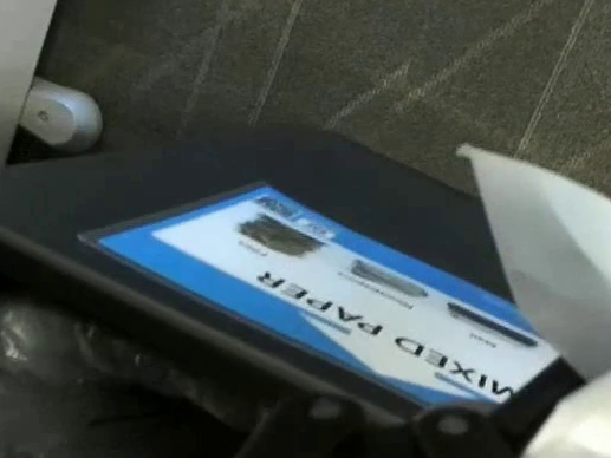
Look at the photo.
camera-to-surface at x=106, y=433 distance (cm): 48.0
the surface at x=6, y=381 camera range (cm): 43.4
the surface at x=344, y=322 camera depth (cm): 42.7
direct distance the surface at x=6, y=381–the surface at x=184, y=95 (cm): 69.8
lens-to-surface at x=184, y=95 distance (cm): 109.1
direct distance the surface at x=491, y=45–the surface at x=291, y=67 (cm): 23.7
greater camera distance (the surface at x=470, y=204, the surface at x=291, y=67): surface at x=291, y=67
